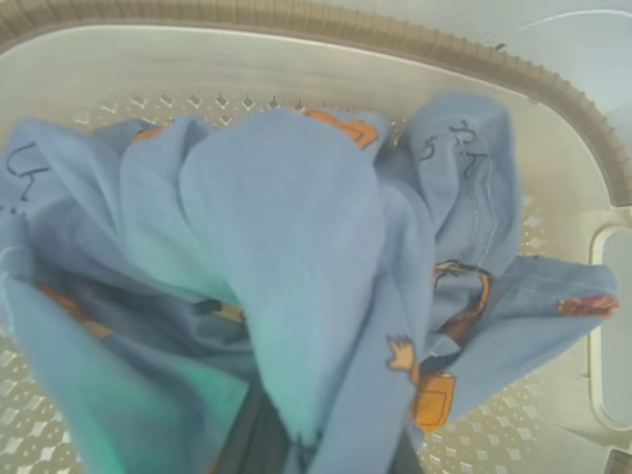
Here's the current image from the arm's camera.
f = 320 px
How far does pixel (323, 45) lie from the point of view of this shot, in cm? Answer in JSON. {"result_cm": 15.8}
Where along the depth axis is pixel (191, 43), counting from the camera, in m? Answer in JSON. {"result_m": 0.154}
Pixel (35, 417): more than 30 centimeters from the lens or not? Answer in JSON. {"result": false}
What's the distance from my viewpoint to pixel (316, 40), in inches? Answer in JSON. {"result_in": 6.1}
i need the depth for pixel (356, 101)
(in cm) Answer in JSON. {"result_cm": 19.1}
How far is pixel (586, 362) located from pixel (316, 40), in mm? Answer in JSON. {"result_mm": 207}
